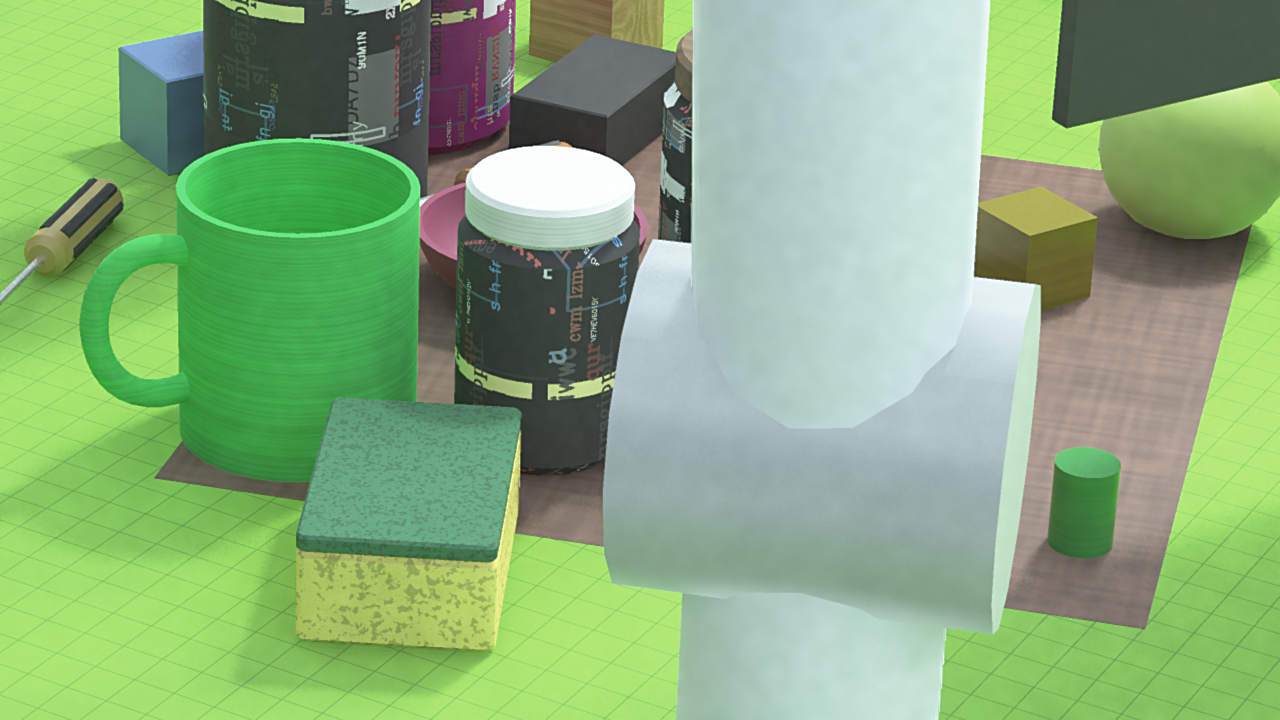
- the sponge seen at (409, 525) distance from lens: 1.28 m
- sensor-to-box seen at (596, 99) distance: 1.63 m
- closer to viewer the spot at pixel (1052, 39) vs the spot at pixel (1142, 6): the spot at pixel (1142, 6)
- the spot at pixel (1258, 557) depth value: 1.36 m
